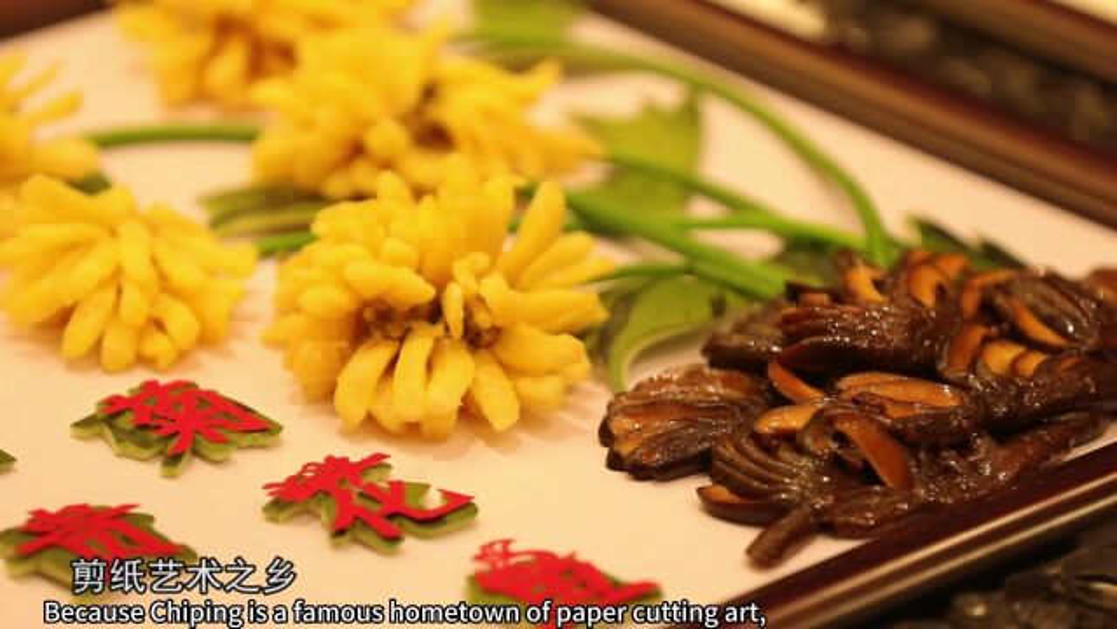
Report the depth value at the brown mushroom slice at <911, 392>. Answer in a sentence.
The camera is 21.1 inches from the brown mushroom slice at <911, 392>.
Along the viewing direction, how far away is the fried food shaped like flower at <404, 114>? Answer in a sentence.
Its depth is about 25.6 inches.
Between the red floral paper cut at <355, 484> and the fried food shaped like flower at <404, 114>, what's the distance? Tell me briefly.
Best guess: 5.9 inches.
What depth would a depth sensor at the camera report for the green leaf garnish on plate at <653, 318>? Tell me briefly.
23.5 inches.
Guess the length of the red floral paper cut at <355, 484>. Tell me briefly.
1.7 inches, roughly.
